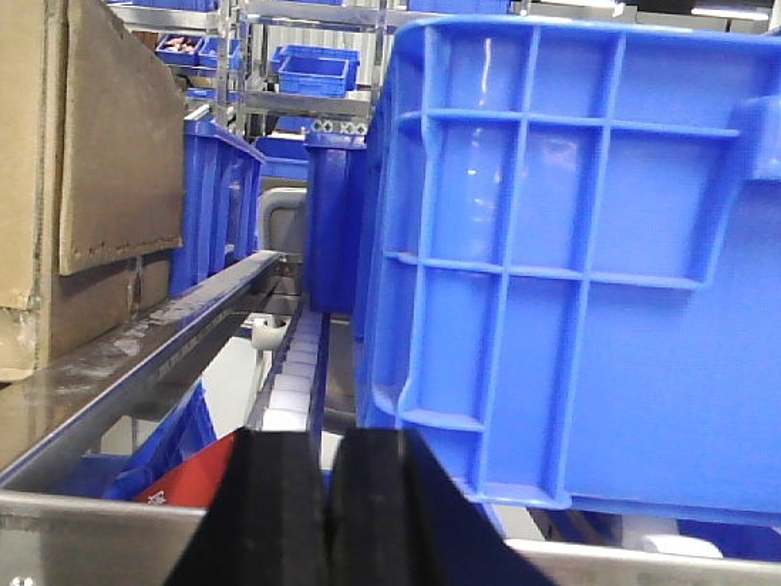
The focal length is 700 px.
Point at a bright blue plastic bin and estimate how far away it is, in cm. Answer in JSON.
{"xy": [566, 256], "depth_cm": 25.1}
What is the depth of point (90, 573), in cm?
18.4
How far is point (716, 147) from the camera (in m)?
0.242
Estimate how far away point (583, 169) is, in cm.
24.6
